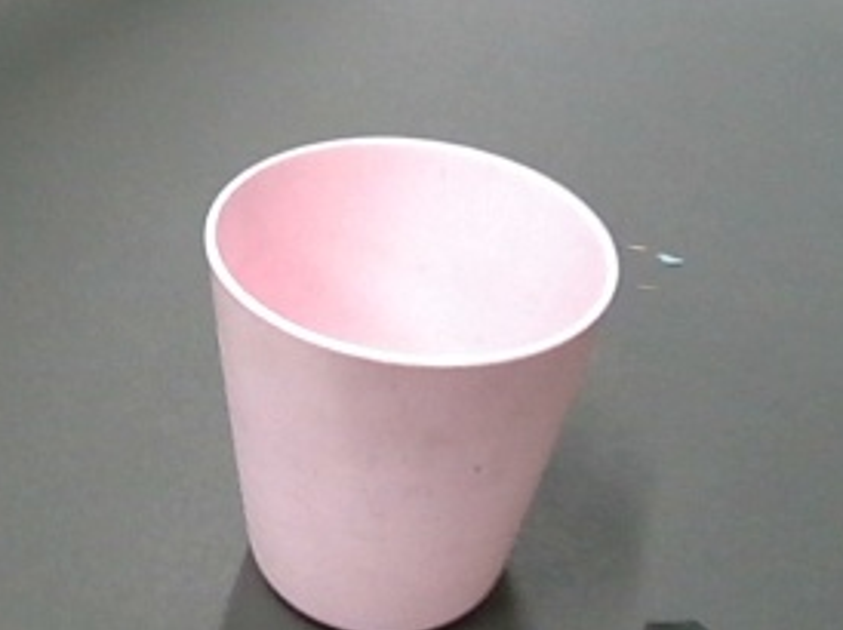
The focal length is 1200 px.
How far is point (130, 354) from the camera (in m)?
0.32
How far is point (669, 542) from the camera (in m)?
0.28
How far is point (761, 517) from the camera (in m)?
0.28
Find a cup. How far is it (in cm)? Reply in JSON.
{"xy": [410, 287], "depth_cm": 25.8}
